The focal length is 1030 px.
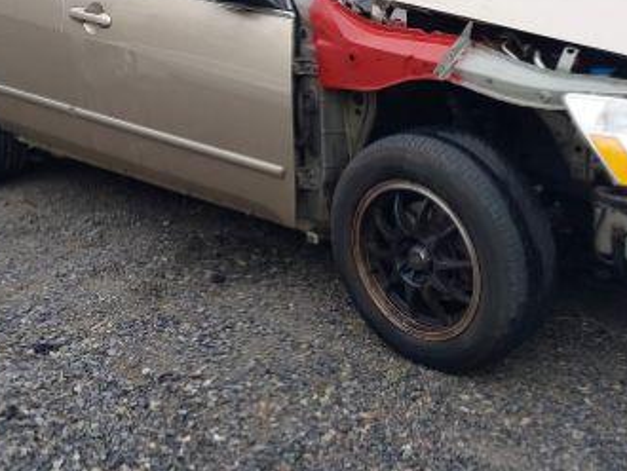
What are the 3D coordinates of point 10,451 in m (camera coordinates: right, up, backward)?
(-0.84, -0.59, -3.00)

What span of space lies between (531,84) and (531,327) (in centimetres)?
73

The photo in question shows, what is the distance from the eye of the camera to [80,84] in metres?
4.21

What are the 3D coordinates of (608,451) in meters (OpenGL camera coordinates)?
(0.81, -0.59, -2.83)

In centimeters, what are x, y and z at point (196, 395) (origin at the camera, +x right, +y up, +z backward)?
(-35, -48, -320)

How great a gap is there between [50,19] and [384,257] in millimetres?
1867

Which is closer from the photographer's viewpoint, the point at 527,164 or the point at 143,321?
the point at 527,164

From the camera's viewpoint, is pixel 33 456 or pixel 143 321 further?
pixel 143 321

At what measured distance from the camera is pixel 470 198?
9.53ft

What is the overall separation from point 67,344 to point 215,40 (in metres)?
1.14

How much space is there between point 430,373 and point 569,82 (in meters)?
1.02

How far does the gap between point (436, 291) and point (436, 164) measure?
439 mm

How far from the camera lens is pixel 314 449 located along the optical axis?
2.92 metres

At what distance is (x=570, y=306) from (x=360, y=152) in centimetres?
99

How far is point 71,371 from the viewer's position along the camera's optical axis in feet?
11.1

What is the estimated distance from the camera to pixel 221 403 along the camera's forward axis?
315cm

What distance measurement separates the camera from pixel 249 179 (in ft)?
12.0

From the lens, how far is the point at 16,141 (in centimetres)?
505

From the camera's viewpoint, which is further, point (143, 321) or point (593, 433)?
point (143, 321)

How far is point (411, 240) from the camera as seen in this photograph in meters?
3.21

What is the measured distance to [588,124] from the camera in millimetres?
2670
